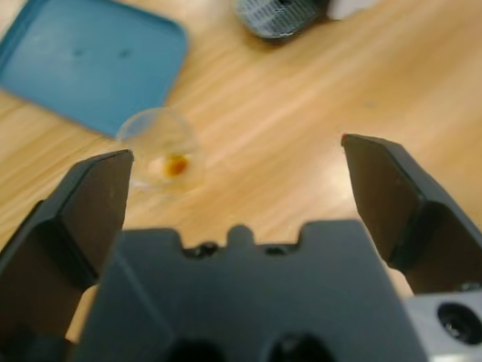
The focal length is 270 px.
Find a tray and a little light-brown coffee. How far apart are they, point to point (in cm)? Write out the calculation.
Tray: at (88, 56), depth ≈ 34.8 cm
Little light-brown coffee: at (175, 165), depth ≈ 31.6 cm
Difference in the image plane ≈ 18.5 cm
Depth difference = 34.8 - 31.6 = 3.2 cm
Distance = √(difference in the image plane² + depth difference²) = √(18.5² + 3.2²) = 18.8 cm
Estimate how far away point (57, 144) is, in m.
0.329
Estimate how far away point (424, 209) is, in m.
0.073
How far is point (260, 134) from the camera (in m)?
0.319
